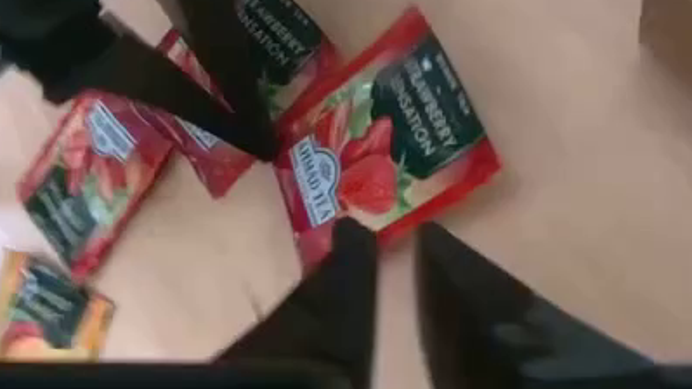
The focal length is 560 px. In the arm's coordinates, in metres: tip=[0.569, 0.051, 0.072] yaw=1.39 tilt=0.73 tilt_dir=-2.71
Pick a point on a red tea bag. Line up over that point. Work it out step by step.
Red tea bag: pixel (385, 146)
Spot straight below the gripper: (490, 265)
Error right in the picture: about -0.032 m
Error up in the picture: about 0.039 m
Picture right, in the arm's axes = (cos(yaw), sin(yaw)) = (cos(1.39), sin(1.39)) = (0.180, 0.984)
Picture up, in the arm's axes = (-sin(yaw), cos(yaw)) = (-0.984, 0.180)
Move = error right * picture right + error up * picture up = -0.032 * (0.180, 0.984) + 0.039 * (-0.984, 0.180) = (-0.044, -0.024) m
Goal = tip + move = (0.569, 0.051) + (-0.044, -0.024) = (0.525, 0.027) m
Length of the move = sqrt((-0.044)^2 + (-0.024)^2) = 0.050 m
Lined up to begin with (within 0.02 m)? 0.050 >= 0.02, so no
